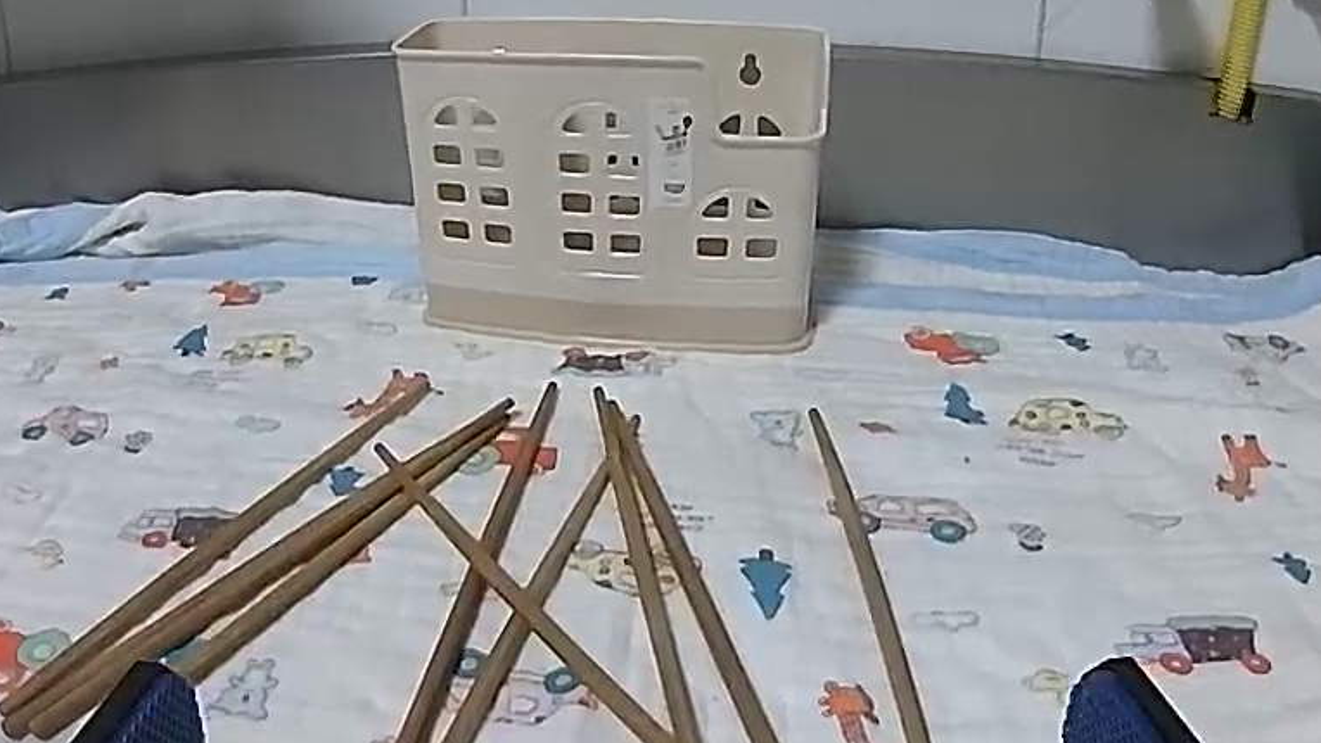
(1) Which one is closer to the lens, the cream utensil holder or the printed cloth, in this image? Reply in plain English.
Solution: The printed cloth, by the look of it.
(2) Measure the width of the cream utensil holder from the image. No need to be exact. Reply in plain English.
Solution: That'd be about 191 millimetres.
